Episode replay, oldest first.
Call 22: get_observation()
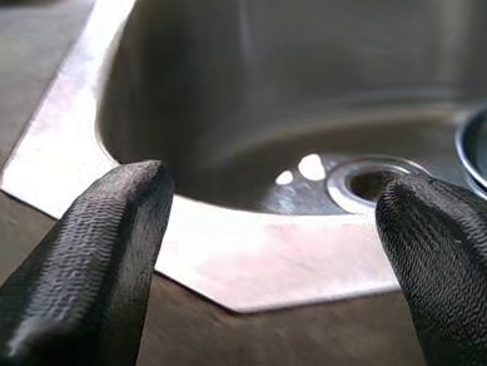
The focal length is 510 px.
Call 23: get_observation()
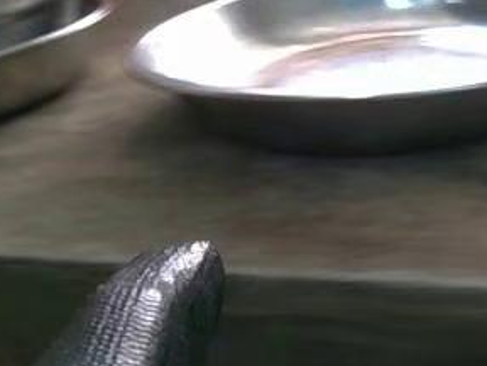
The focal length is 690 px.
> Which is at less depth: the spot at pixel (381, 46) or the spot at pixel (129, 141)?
The spot at pixel (129, 141).
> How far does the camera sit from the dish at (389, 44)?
30.4 cm.
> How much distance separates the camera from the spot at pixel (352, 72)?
28.0 cm.
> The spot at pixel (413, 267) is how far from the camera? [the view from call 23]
14.9 cm.
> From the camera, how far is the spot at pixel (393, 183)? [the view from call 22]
10.4 cm.
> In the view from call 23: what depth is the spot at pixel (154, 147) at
24.2 cm.
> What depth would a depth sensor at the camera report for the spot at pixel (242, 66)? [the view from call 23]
28.6 cm.
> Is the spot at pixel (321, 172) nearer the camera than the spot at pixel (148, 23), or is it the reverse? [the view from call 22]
The spot at pixel (148, 23).
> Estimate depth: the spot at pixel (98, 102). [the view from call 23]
29.8 cm.
